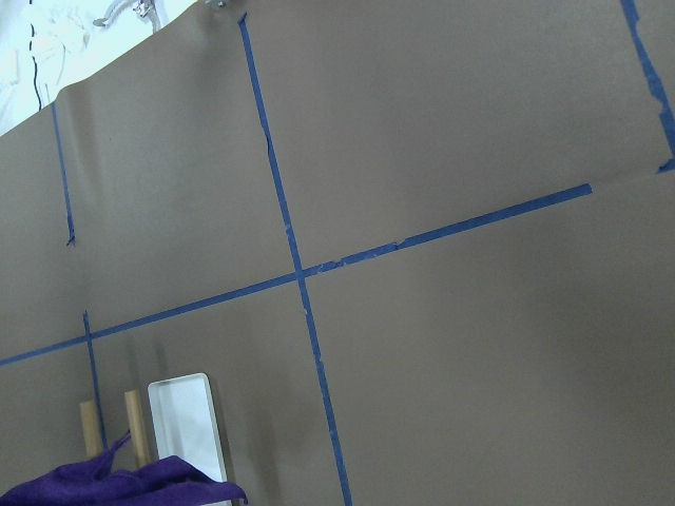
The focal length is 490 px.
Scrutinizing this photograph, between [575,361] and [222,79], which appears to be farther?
[222,79]

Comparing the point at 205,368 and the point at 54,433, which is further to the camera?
the point at 54,433

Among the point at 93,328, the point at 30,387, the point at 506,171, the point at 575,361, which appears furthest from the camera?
the point at 30,387

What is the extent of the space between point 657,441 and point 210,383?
1.648 feet

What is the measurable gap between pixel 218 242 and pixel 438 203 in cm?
30.0

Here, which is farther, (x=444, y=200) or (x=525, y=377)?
(x=444, y=200)

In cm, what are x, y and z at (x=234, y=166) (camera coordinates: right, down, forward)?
(-13.7, -11.2, 64.1)

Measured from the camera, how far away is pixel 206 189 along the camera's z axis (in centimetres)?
66.3

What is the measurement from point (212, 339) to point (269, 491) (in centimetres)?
20.3

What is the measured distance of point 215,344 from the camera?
648mm

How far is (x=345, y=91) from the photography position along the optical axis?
1.862ft

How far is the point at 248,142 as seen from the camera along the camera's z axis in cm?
63.1

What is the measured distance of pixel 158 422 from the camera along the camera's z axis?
0.69 metres

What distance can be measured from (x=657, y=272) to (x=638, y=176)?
85 mm

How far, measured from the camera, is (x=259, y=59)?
2.055 feet

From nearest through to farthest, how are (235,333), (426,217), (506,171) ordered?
(506,171) → (426,217) → (235,333)

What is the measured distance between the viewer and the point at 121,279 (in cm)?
73.5

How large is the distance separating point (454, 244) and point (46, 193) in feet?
2.30

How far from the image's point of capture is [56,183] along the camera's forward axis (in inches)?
32.11

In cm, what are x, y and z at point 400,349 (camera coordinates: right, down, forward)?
(6.6, 10.6, 52.7)

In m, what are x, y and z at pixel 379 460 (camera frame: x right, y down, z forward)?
(0.044, 0.229, 0.535)

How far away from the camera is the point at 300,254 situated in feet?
1.94

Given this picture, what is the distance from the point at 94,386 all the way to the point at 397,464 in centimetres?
50.0
